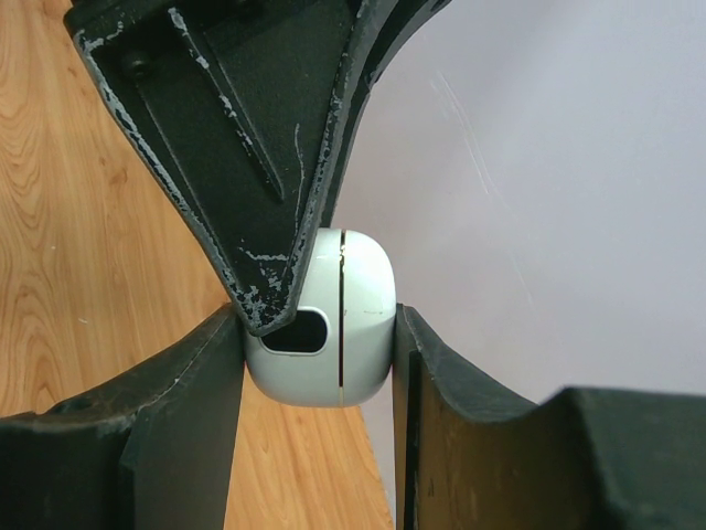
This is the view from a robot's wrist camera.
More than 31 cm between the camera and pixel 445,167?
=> yes
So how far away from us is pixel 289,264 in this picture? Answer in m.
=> 0.120 m
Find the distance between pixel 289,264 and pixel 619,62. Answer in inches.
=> 15.8 in
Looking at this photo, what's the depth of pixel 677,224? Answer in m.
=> 0.376 m
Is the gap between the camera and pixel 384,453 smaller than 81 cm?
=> yes
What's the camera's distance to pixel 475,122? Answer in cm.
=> 47.7 cm
